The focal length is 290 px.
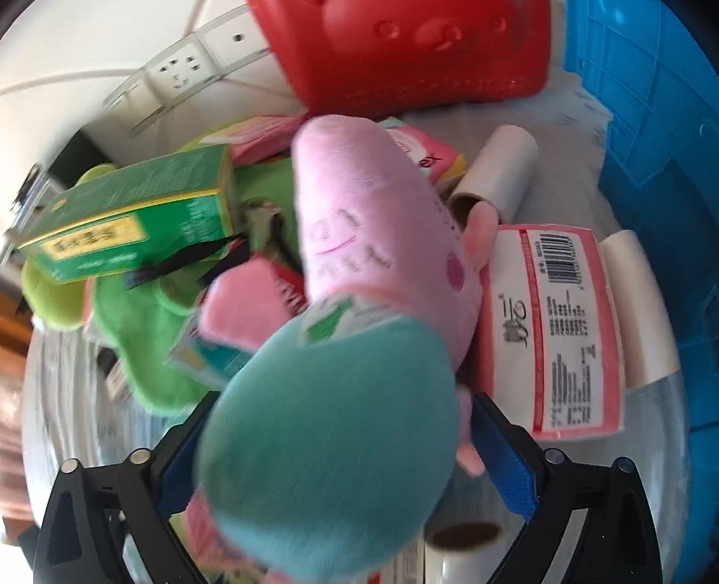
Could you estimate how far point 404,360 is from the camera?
0.252ft

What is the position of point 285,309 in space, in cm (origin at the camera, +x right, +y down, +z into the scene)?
(-3.5, 0.8, 13.7)

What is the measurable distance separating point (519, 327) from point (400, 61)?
9.06 inches

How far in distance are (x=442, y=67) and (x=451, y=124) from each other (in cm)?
6.5

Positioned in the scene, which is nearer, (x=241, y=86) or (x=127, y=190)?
(x=127, y=190)

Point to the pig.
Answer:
[334, 441]

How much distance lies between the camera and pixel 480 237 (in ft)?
0.451

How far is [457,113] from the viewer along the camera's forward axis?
0.257 metres

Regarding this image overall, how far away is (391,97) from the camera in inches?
9.24

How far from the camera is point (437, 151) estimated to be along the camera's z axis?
7.31 inches

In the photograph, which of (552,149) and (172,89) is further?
(172,89)

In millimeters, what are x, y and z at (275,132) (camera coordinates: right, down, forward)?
(-74, -146, 229)

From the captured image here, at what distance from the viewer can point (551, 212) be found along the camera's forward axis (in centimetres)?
19.0

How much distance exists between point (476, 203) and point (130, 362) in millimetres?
236

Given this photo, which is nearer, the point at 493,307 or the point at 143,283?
the point at 493,307

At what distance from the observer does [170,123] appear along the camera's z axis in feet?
0.982

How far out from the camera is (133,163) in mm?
322

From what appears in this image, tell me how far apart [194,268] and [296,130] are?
179 mm
